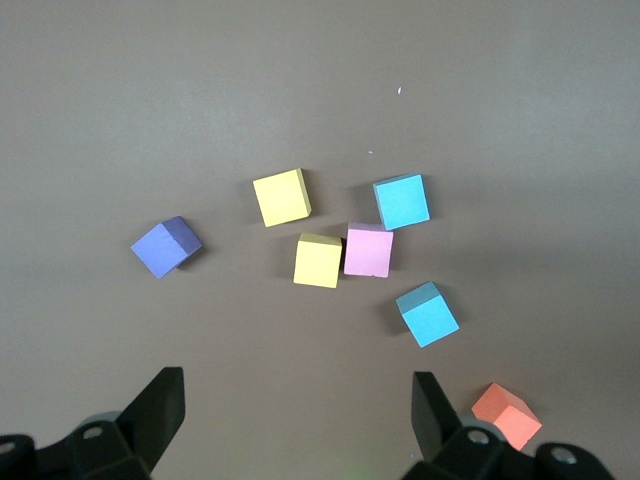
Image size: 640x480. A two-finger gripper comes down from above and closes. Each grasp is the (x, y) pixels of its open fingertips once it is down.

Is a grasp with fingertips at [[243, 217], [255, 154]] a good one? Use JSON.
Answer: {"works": false, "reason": "slips"}

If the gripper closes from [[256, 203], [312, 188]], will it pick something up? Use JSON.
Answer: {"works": true}

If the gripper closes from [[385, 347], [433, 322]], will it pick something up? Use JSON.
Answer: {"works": false, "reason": "finger_hits_object"}

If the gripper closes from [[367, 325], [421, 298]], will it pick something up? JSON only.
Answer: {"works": false, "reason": "finger_hits_object"}

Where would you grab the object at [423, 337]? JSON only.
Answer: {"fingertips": [[401, 325], [451, 300]]}

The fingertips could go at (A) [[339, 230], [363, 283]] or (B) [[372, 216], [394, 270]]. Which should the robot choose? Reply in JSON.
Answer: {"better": "B", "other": "slips"}

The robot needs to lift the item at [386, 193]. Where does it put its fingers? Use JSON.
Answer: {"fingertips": [[341, 217], [399, 241]]}

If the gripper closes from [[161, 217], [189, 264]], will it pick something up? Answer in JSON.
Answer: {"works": true}

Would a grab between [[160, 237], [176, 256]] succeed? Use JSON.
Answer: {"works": false, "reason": "too_narrow"}

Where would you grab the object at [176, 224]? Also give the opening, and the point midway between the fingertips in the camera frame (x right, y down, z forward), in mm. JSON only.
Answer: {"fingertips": [[149, 225], [187, 268]], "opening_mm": 83, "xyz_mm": [-226, 4, 566]}

